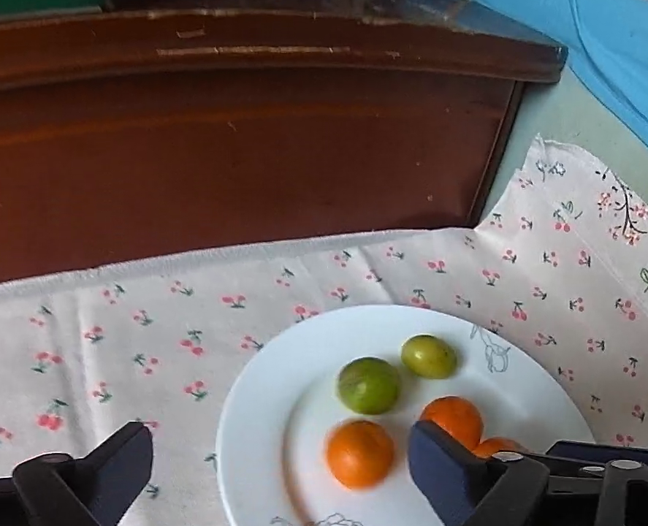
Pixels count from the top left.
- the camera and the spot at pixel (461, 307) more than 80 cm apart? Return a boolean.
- False
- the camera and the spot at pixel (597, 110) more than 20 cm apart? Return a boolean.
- True
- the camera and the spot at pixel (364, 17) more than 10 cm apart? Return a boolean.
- True
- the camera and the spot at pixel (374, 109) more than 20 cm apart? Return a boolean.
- True
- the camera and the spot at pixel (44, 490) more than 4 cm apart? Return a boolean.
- True
